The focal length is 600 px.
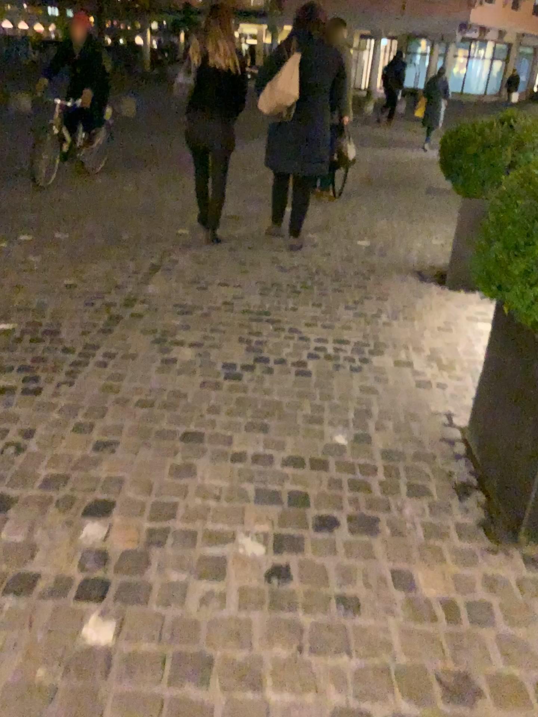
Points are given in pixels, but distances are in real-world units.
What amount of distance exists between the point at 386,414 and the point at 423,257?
8.53ft

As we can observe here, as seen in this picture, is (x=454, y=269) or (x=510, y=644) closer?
(x=510, y=644)

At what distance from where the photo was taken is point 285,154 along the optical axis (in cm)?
447

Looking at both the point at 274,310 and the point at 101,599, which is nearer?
the point at 101,599

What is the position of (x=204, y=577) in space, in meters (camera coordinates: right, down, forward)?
(-0.17, 0.61, 1.63)

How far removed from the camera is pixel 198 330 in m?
3.22

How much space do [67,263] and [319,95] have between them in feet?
7.12

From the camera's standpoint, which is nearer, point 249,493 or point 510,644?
point 510,644

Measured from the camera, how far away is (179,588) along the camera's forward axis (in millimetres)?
1590

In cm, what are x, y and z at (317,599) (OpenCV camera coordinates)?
(13, 65, 157)

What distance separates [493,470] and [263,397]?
3.24 ft

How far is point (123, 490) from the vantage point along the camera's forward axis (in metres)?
1.95

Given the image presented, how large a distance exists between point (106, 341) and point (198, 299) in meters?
0.80

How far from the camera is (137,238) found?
485cm

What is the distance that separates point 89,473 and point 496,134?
10.3 ft

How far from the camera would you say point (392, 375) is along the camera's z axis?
2854 millimetres

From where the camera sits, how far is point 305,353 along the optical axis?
9.95 ft

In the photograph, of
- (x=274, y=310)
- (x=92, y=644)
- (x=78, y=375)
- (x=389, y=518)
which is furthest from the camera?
(x=274, y=310)

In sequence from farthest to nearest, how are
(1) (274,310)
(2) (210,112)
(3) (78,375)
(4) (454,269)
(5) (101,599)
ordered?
(2) (210,112), (4) (454,269), (1) (274,310), (3) (78,375), (5) (101,599)

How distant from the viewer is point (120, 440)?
2.22 m

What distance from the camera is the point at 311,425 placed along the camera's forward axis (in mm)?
2387

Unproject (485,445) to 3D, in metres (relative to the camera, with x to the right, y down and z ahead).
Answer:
(0.73, 0.32, 2.01)

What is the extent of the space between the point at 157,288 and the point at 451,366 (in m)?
1.88
